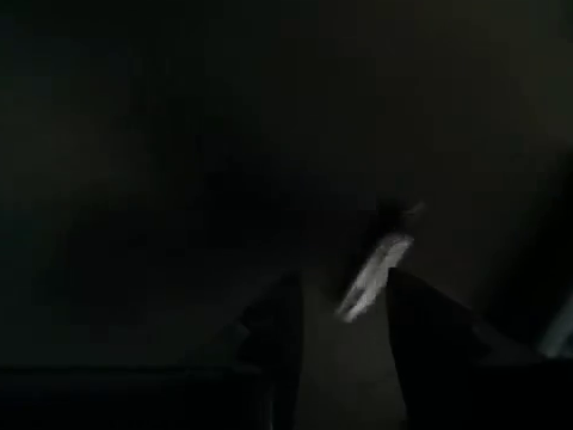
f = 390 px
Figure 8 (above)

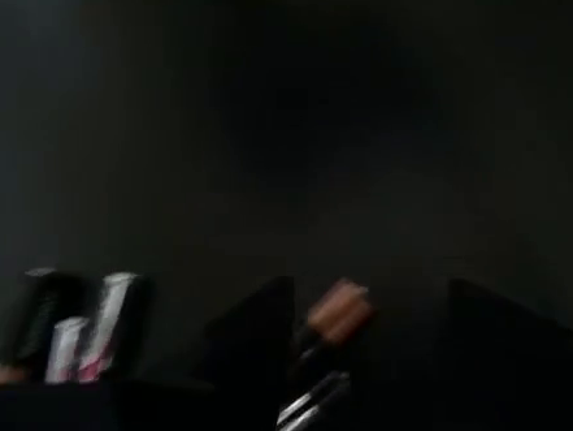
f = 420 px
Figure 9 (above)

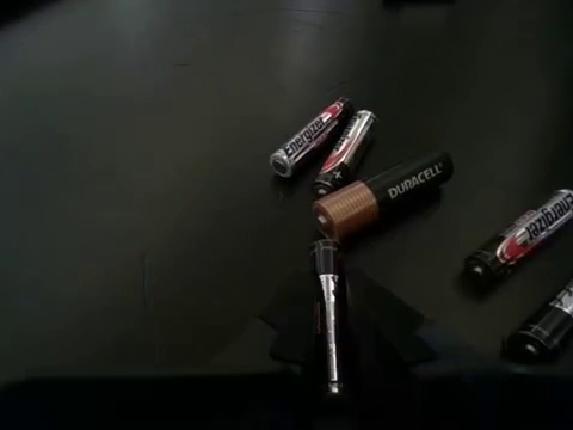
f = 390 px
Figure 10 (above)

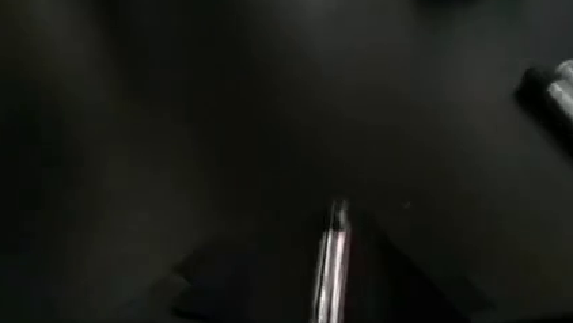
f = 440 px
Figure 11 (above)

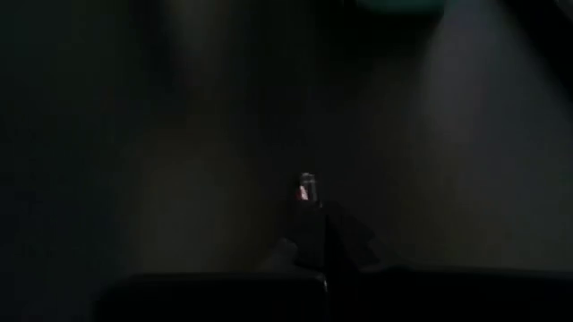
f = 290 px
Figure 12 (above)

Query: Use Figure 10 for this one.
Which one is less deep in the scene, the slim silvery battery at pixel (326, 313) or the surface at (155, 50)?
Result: The slim silvery battery at pixel (326, 313).
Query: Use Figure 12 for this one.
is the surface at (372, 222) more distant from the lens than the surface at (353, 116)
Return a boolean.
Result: False
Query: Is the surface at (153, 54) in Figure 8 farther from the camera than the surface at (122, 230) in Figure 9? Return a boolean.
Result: False
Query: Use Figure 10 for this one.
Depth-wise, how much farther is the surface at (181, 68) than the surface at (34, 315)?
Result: Around 6.2 centimeters.
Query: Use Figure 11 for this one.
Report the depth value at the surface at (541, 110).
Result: Around 18.5 centimeters.
